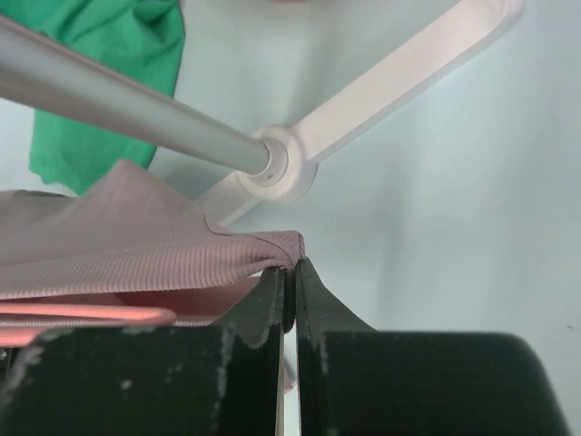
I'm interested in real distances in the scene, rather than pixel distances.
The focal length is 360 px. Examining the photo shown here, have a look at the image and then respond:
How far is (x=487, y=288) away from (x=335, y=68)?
7.54 inches

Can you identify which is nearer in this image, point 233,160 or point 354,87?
point 233,160

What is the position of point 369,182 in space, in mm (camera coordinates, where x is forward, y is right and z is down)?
(261, 55, -28)

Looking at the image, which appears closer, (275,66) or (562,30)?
(562,30)

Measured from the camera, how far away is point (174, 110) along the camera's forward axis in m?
0.158

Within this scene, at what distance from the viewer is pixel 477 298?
235mm

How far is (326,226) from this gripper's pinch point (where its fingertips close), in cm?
12.7

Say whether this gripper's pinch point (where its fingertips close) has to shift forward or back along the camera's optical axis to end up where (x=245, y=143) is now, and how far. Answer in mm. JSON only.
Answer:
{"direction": "forward", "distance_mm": 65}

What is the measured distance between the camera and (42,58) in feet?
0.348

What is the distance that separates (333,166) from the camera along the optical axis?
0.271 metres

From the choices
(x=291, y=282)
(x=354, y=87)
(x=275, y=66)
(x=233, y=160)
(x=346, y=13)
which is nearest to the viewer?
(x=291, y=282)

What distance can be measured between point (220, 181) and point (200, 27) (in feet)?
0.485

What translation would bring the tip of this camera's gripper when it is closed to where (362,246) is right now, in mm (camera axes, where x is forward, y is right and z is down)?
(114, 52, 3)

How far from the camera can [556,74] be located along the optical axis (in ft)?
0.714

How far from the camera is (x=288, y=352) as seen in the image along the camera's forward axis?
8.8 centimetres

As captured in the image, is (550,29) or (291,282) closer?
(291,282)

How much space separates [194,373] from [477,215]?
242mm

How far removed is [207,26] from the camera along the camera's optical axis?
0.315 metres

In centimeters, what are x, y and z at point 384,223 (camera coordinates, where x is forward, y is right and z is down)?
(25.7, 6.5, 0.3)

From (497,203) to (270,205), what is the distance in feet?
0.536

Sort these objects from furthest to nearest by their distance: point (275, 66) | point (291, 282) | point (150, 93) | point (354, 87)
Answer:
point (275, 66)
point (354, 87)
point (150, 93)
point (291, 282)

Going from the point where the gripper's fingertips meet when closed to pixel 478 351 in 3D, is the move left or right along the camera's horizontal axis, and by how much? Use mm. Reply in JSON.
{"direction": "right", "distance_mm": 18}

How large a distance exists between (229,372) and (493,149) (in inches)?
9.73

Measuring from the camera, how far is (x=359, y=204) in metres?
0.264

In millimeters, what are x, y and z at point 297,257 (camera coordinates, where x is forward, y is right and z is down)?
(133, 1, 14)

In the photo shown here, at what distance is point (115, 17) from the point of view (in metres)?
0.301

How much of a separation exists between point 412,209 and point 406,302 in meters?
0.066
